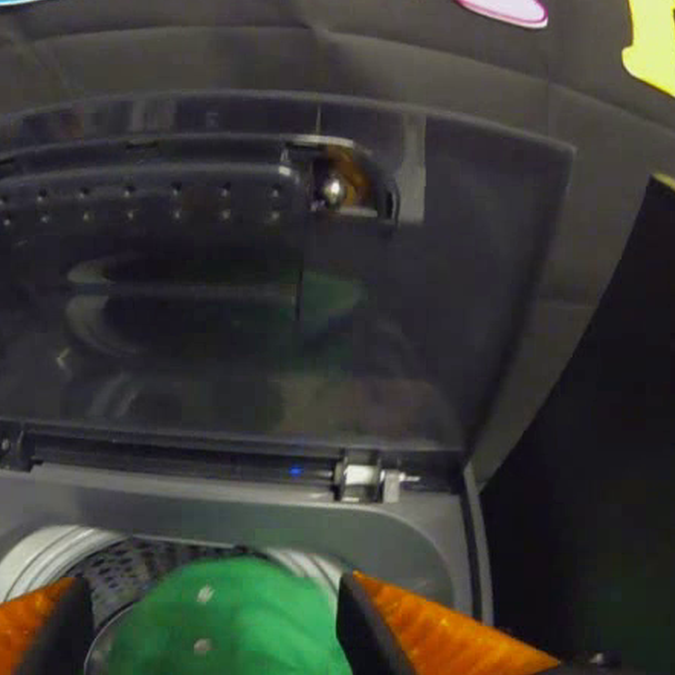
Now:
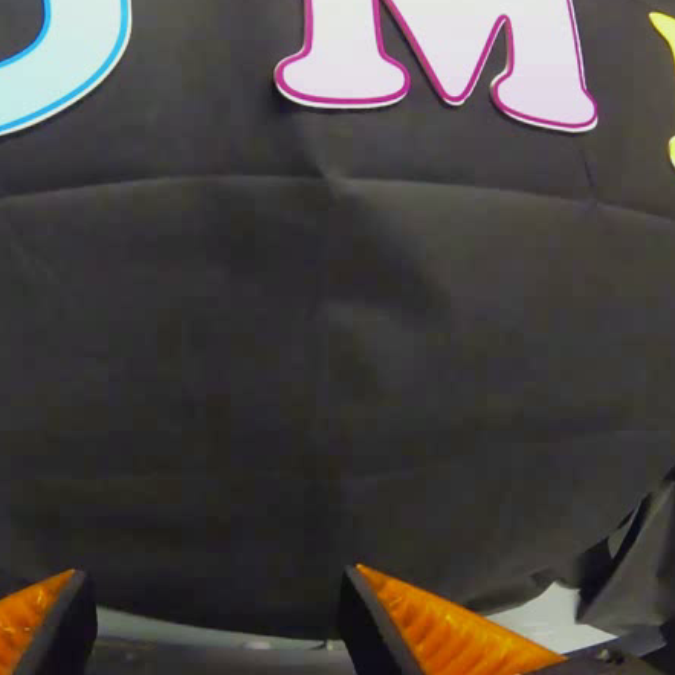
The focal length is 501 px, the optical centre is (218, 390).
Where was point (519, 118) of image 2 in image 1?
[475, 9]
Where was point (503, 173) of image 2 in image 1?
[461, 45]
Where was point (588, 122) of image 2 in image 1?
[539, 21]
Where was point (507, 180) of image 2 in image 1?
[466, 51]
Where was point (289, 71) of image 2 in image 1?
out of view
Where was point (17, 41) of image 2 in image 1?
out of view
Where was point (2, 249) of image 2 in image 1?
[48, 76]
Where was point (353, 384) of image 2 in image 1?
hidden
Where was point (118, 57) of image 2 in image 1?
out of view
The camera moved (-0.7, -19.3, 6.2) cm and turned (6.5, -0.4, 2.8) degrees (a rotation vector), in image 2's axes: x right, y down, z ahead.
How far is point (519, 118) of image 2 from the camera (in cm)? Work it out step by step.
Same point in image 1: (475, 9)
Lens distortion: too large to triangulate
Depth by eye ≈ 34.7 cm
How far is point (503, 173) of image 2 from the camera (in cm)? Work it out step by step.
Same point in image 1: (461, 45)
Lens distortion: too large to triangulate
Depth by eye ≈ 38.5 cm
